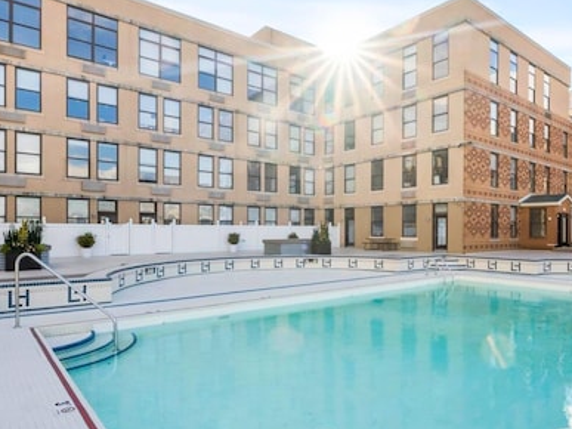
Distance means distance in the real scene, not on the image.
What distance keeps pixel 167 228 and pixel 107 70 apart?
28.4 ft

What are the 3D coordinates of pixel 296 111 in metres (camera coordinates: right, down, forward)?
(0.78, -7.15, 30.35)

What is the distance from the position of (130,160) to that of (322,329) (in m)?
16.9

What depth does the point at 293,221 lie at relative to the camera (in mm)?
30000

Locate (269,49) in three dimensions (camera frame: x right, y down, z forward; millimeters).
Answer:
(-1024, -10981, 28959)

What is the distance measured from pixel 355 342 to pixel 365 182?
65.9 feet

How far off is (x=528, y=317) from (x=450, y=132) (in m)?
14.3

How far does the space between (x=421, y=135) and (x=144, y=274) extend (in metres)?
17.0

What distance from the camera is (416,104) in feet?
82.9

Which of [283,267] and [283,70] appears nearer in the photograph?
[283,267]

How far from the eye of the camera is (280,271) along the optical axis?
60.5ft

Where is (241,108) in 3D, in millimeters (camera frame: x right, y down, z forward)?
(-2693, -6639, 27579)

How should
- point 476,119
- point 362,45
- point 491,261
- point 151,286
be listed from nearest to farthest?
point 151,286 → point 491,261 → point 476,119 → point 362,45

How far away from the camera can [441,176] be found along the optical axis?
78.0 feet

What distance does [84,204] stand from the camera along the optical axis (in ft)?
73.0

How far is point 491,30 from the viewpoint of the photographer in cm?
2371

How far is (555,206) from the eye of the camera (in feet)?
81.2

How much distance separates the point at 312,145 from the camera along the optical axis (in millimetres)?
31232

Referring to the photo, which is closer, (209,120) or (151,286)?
(151,286)

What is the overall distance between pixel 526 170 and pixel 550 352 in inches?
843

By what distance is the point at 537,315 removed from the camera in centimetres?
1117

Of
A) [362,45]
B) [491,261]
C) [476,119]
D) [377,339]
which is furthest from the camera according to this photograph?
[362,45]

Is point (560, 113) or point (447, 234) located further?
point (560, 113)
